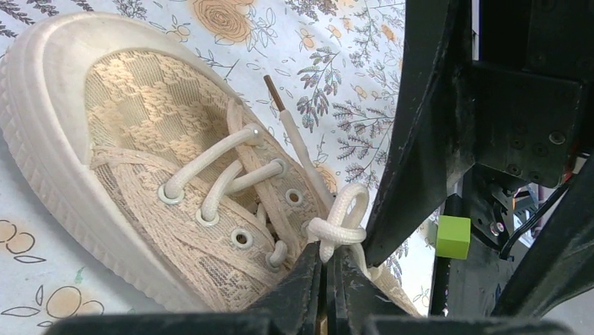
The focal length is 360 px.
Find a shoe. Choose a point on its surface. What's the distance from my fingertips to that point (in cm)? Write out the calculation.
Where the fingertips would meet: at (329, 252), depth ≈ 14.9 cm
Shoe: at (157, 169), depth ≈ 13.4 cm
Forward = object depth − fingertip depth = 13.4 − 14.9 = -1.5 cm
Right of the fingertips ≈ -6.3 cm
Down from the fingertips ≈ -3.2 cm
Straight-line distance = √(forward² + right² + down²) = √((-1.5)² + (-6.3)² + (-3.2)²) = 7.2 cm
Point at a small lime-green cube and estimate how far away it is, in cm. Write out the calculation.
Location: (455, 225)
Edge pixels: (451, 257), (455, 217)
Size in the image = √((455 − 451)² + (257 − 217)²) = 40 px
Physical size ≈ 3.4 cm
Distance = focal length × physical size ÷ size in the image = 360 × 3.4 ÷ 40 = 30.6 cm
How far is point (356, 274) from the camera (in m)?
0.106
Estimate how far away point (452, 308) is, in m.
0.281
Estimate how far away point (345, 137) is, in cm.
29.0
